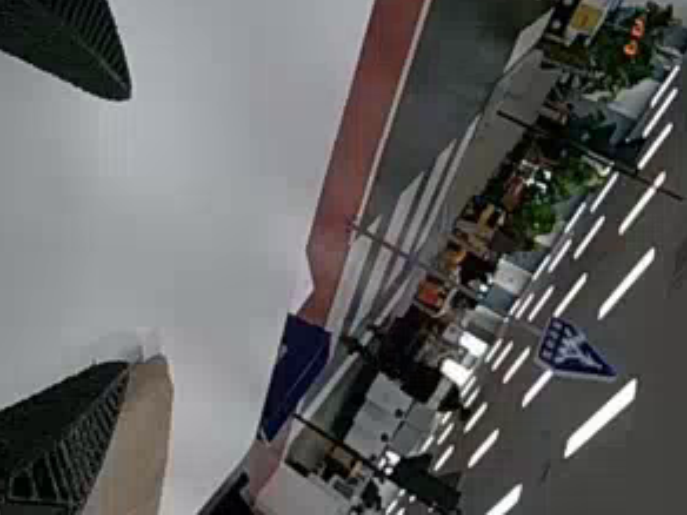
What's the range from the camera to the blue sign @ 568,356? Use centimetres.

approximately 322.3 centimetres

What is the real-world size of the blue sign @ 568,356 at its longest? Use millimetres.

approximately 496 millimetres

